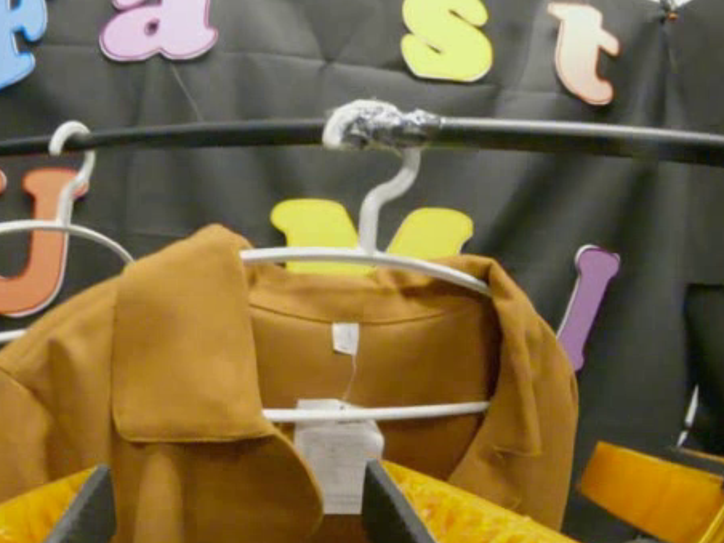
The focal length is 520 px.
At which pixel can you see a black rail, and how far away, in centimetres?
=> (583, 140), 22 cm
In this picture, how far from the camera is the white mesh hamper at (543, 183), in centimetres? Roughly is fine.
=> No white mesh hamper visible
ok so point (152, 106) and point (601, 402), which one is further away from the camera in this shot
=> Point (601, 402)
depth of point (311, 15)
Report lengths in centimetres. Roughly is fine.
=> 80 cm
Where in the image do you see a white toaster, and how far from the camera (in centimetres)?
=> Not in view
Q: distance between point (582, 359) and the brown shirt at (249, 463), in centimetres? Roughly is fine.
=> 80 cm
